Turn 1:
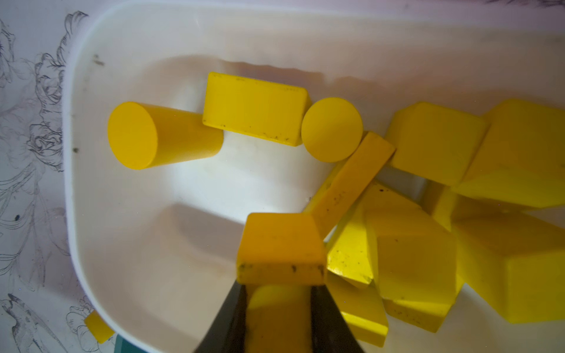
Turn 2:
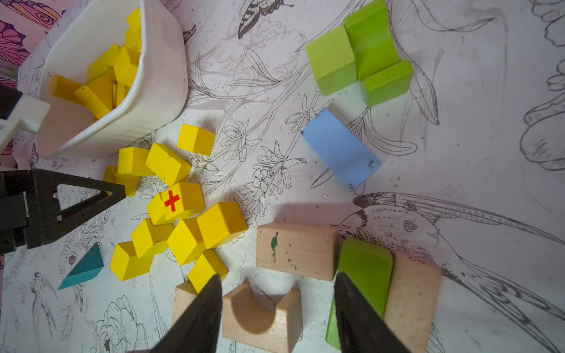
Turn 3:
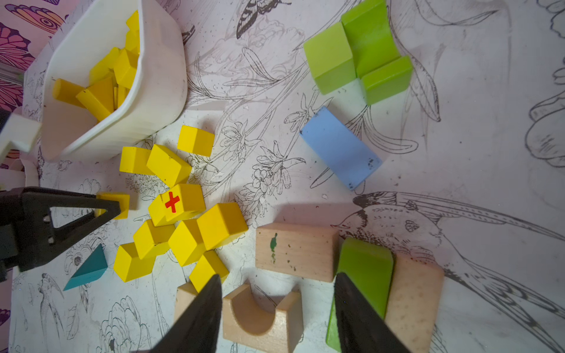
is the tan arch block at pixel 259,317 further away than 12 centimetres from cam yes
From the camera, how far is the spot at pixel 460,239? 12.5 centimetres
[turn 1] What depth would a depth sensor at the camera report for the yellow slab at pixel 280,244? 8.0 centimetres
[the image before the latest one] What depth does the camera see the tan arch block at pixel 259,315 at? 17.0 centimetres
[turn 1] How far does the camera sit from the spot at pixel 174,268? 14.5 centimetres
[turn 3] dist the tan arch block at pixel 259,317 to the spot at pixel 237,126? 16.9 centimetres
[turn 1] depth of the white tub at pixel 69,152 10.0 centimetres
